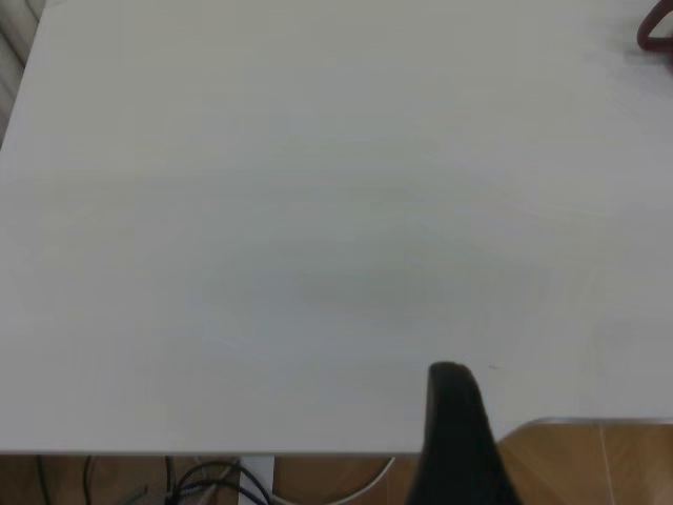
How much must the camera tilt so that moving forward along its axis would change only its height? 27 degrees.
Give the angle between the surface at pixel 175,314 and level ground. 0 degrees.
